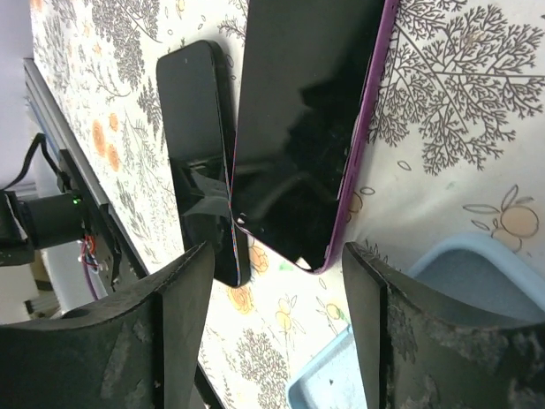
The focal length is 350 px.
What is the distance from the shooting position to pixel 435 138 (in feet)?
0.386

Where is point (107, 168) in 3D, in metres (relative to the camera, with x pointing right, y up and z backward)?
(-0.179, 0.039, -0.376)

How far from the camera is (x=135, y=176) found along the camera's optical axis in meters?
0.321

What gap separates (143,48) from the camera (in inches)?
10.18

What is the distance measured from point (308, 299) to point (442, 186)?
0.307ft

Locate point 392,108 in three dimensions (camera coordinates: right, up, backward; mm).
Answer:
(44, 35, -126)

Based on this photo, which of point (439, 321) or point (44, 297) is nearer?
point (439, 321)

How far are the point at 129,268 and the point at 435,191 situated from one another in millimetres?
350

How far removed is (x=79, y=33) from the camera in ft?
1.156

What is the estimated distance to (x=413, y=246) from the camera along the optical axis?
131mm

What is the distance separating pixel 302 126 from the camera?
150mm

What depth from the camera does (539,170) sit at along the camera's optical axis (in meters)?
0.098

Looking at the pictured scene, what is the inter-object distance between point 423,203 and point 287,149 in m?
0.064

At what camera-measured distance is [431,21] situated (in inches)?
4.35

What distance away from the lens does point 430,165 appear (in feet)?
0.395

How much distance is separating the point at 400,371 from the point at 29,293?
259.1cm

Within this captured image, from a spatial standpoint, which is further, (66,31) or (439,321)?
(66,31)

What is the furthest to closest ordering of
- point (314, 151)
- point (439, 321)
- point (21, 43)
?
point (21, 43) → point (314, 151) → point (439, 321)

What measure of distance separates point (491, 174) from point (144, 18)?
0.247m

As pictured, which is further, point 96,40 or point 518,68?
point 96,40

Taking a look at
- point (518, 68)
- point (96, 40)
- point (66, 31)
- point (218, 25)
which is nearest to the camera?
point (518, 68)

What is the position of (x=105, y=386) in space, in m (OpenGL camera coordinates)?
(-0.031, -0.033, -0.063)

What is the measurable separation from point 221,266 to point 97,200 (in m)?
0.267
